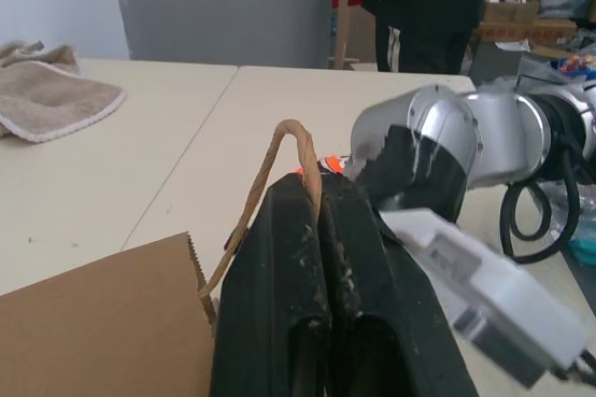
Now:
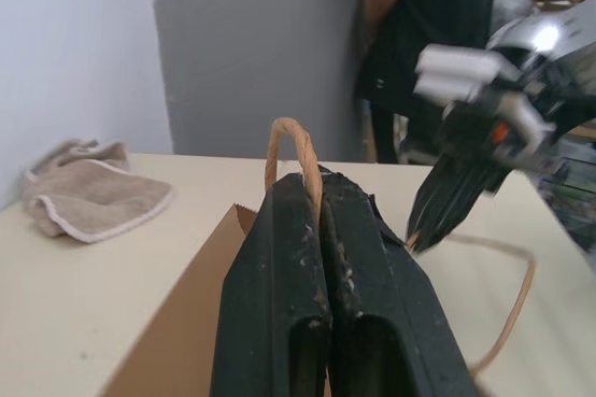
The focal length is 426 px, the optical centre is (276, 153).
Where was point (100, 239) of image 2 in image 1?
[48, 139]
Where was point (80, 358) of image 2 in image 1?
[26, 244]
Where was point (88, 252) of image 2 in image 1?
[36, 151]
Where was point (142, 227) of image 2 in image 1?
[91, 128]
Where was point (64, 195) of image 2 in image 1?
[7, 96]
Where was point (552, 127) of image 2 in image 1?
moved
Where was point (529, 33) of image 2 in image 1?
moved
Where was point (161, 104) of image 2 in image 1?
[115, 9]
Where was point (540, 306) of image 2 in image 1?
hidden
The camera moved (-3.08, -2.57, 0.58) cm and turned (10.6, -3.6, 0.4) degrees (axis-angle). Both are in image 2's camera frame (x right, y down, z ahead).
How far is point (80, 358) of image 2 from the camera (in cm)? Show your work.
Same point in image 1: (26, 244)
Lens distortion: small
With the camera's turn undone = (26, 244) rotated by (-10.6, 3.6, -0.4) degrees = (48, 328)
Shift in x = 48 - 80 = -32 px
Pixels from centre = 48 - 276 = -228 px
Depth = (focal length * move right - pixels from centre * move ahead) / shift = (426 * (-3.08) - (-228) * 0.58) / (-32) = (-1312.08 - (-132.24)) / (-32) = -1179.84 / (-32) = 36.9 cm
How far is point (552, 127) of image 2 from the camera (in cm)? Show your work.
Same point in image 1: it moved, so can't triangulate
Depth by eye ≈ 28.2 cm
